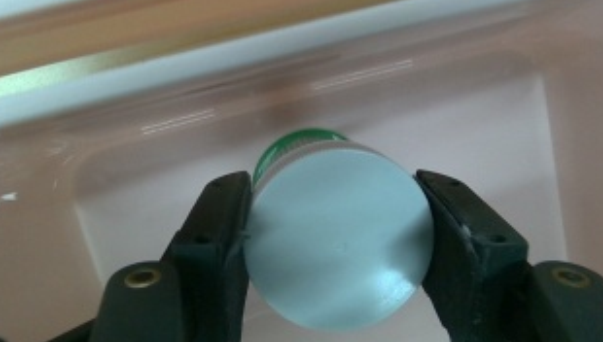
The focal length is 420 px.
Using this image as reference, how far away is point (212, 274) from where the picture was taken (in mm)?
73

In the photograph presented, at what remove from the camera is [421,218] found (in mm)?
90

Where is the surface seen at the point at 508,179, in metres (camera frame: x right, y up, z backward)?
(0.092, -0.004, -0.189)

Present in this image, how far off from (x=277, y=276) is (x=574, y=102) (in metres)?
0.154

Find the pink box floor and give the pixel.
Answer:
(502, 129)

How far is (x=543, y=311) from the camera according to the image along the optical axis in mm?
64

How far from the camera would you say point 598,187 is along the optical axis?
0.572 feet

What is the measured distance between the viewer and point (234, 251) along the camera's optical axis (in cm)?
7.9

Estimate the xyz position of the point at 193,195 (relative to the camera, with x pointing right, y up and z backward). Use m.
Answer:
(-0.045, -0.010, -0.173)

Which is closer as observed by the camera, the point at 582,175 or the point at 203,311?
the point at 203,311

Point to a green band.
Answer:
[292,142]

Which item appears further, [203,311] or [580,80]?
[580,80]

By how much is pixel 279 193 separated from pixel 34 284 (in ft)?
0.462

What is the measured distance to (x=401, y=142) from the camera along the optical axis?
18.0 centimetres

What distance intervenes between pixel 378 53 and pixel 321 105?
0.031 m

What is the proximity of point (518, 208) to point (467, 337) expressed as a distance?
0.133 m

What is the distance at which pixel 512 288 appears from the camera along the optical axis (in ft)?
0.246

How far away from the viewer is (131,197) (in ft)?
0.558

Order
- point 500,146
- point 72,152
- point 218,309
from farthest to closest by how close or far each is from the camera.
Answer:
point 500,146 → point 72,152 → point 218,309
